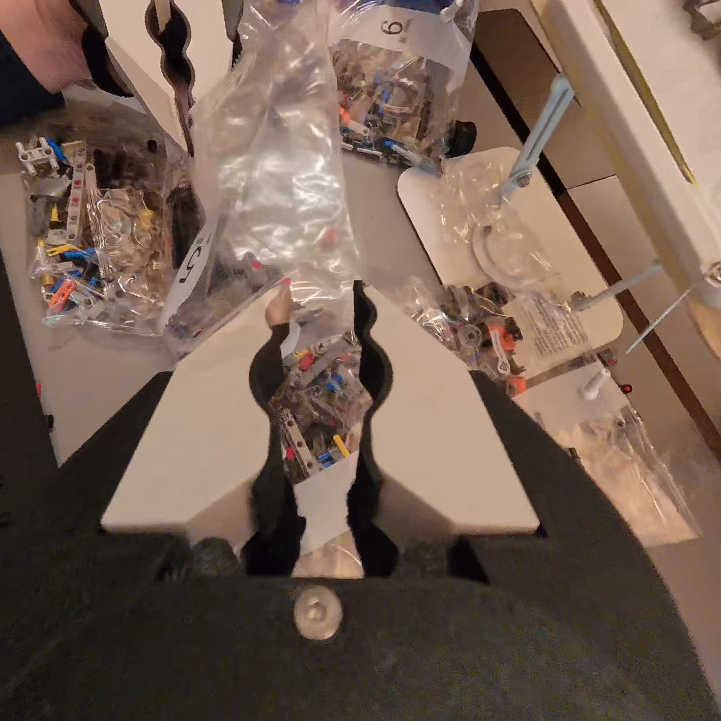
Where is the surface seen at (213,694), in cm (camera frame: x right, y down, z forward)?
(-1.6, 3.5, 4.5)

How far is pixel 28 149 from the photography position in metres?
0.29

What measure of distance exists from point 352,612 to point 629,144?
0.896 feet

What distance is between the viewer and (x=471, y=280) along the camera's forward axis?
383mm

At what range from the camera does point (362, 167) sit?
1.258 feet

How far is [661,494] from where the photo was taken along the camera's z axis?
355 millimetres

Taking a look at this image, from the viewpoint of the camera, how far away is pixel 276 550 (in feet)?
0.91

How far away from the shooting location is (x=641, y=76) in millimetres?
222

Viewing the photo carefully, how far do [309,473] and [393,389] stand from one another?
21.7 centimetres

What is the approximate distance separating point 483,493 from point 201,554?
0.148ft

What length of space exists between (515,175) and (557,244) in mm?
81

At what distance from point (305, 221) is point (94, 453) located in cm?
12.0

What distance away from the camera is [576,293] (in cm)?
38.6

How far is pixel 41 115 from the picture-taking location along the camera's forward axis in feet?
0.98

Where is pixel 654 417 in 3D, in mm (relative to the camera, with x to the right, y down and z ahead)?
(264, 49, 407)

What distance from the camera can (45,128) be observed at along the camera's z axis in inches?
11.74

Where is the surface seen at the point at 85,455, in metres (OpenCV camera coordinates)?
(-0.049, 0.017, 0.070)
